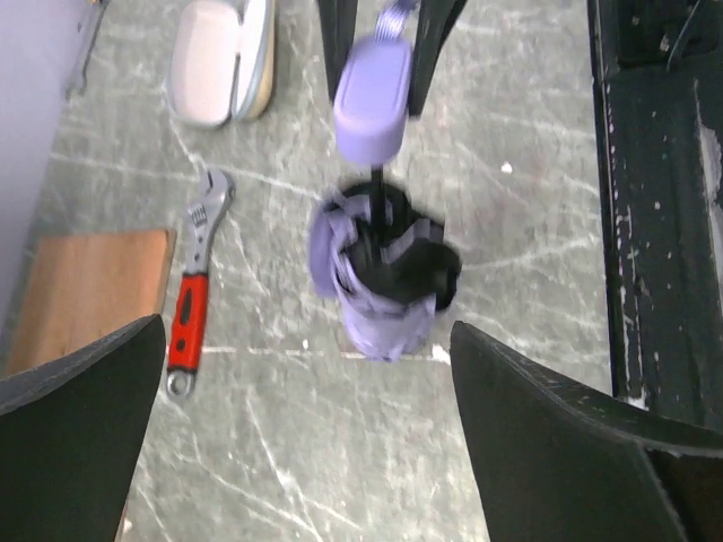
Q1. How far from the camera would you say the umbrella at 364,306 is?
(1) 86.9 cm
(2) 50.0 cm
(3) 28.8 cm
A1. 3

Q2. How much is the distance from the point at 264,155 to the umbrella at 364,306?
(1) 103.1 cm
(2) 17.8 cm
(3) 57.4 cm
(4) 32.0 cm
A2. 4

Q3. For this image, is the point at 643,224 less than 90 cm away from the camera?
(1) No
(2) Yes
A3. 2

